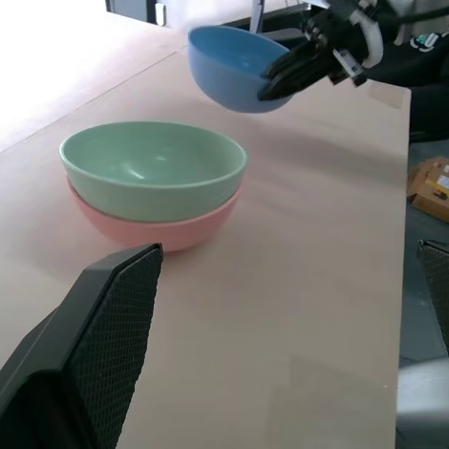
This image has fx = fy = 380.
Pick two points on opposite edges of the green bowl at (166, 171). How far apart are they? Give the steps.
Real size ~ 11.5 cm
Opposite edges: (67, 171), (243, 171)
Size in the image = 243 - 67 = 176 px
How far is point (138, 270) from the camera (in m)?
0.084
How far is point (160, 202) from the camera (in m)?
0.240
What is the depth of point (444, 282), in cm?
8.9
